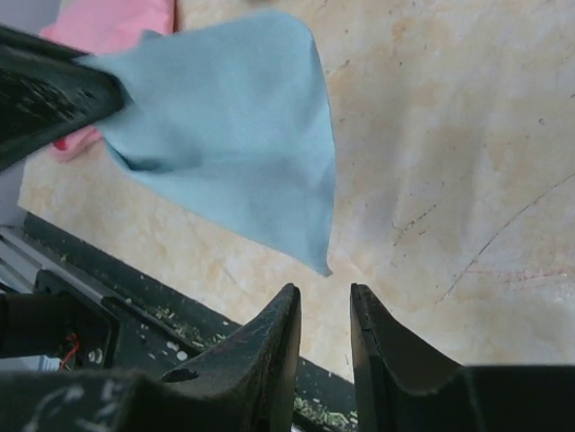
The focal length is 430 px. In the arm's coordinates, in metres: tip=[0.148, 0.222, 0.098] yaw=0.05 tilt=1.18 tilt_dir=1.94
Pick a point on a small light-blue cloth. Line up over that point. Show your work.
Small light-blue cloth: pixel (222, 128)
Spot straight below the gripper: (435, 300)
Error right in the image ≈ -0.018 m
Error up in the image ≈ 0.053 m
Image right, in the arm's axes = (cos(yaw), sin(yaw)) = (cos(0.05), sin(0.05)) = (0.999, 0.050)
Image up, in the arm's axes = (-sin(yaw), cos(yaw)) = (-0.050, 0.999)
Move = error right * image right + error up * image up = -0.018 * (0.999, 0.050) + 0.053 * (-0.050, 0.999) = (-0.021, 0.052) m
Target = tip + move = (0.148, 0.222) + (-0.021, 0.052) = (0.127, 0.274) m
Distance to move = sqrt((-0.021)^2 + 0.052^2) = 0.056 m
Lined up to begin with (within 0.02 m)? 0.056 >= 0.02, so no
